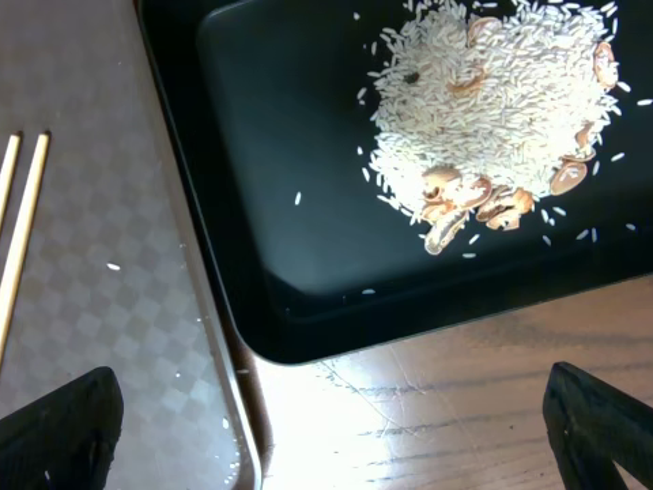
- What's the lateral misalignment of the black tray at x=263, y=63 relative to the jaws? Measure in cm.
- Left 3.2 cm
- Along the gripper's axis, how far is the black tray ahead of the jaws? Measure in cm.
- 17.1 cm
